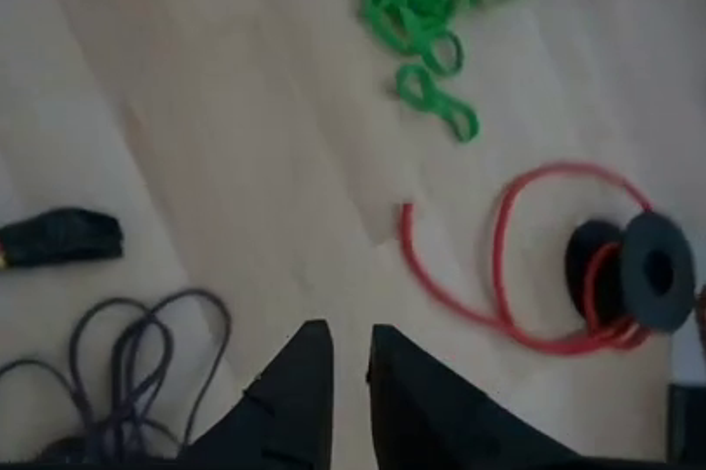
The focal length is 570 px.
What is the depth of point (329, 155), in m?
0.258
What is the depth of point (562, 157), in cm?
33.0
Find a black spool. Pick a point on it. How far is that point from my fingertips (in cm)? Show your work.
Where the fingertips would meet: pixel (347, 346), depth: about 10.9 cm
Black spool: pixel (646, 275), depth: about 29.8 cm
Forward = object depth - fingertip depth = 29.8 - 10.9 = 18.9 cm
Right of the fingertips: about 17.6 cm
Down from the fingertips: about -0.5 cm
Straight-line distance = sqrt(forward^2 + right^2 + down^2) = sqrt(18.9^2 + 17.6^2 + (-0.5)^2) = 25.8 cm
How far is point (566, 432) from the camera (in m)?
0.305
